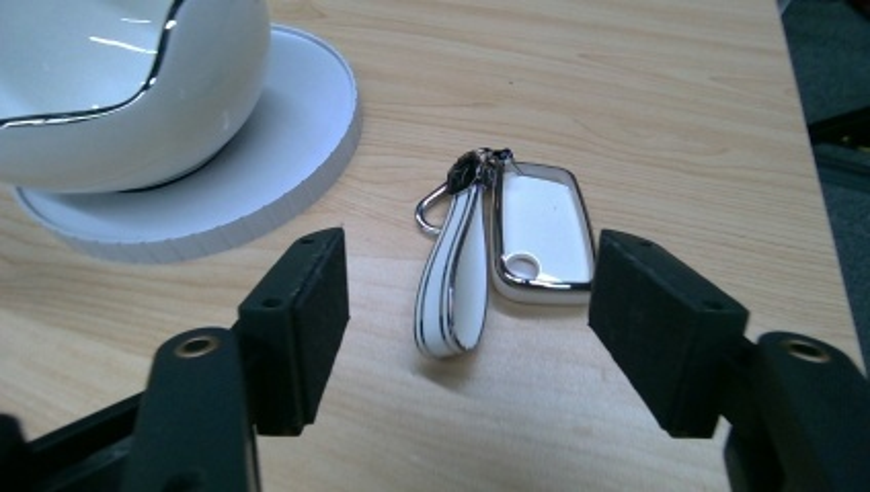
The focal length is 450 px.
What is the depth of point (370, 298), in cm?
17.9
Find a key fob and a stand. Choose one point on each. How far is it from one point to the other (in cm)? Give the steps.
Key fob: pixel (542, 230), depth ≈ 17.9 cm
Stand: pixel (275, 165), depth ≈ 20.3 cm
Offset across the image ≈ 12.0 cm
Depth offset = 20.3 − 17.9 = 2.4 cm
Distance = √(offset across the image² + depth offset²) = √(12.0² + 2.4²) = 12.2 cm
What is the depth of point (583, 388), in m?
0.157
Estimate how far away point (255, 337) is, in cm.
7.2
